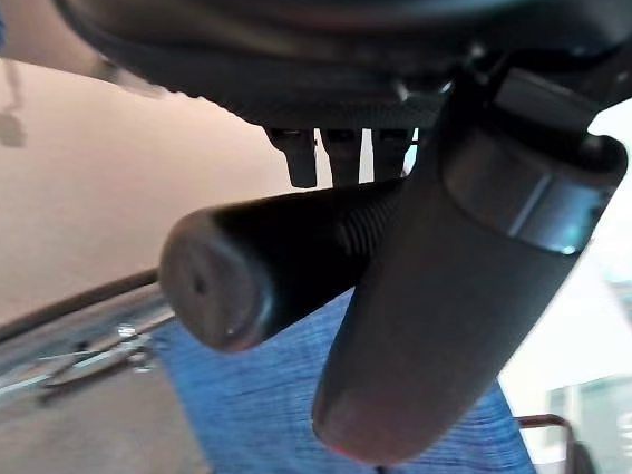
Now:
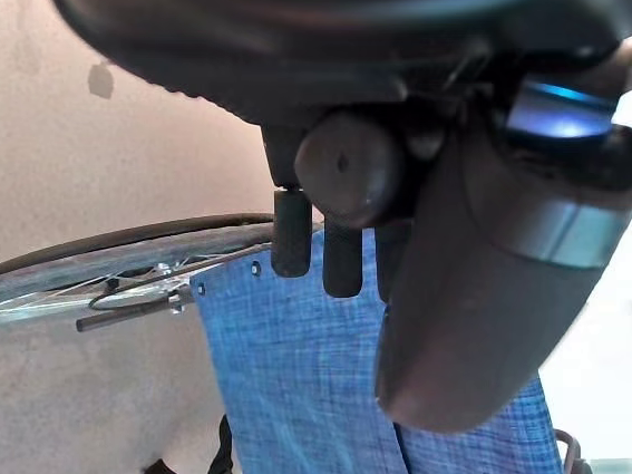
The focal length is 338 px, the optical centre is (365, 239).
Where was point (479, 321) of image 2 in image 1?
on the gripper
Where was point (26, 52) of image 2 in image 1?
out of view
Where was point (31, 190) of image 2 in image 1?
out of view
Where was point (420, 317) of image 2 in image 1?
on the gripper
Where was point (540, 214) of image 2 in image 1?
on the gripper
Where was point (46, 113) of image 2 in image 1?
out of view
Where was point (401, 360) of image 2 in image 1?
on the gripper
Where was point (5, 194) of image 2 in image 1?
out of view
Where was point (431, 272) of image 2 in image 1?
on the gripper
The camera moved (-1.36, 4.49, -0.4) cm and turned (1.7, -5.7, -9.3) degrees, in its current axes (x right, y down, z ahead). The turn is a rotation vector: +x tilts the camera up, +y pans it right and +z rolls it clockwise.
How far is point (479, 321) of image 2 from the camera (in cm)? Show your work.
Same point in image 1: it moves with the camera, so can't triangulate
Depth ≈ 5.6 cm
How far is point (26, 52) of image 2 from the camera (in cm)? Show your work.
Same point in image 1: out of view, so can't triangulate
Depth ≈ 49.8 cm
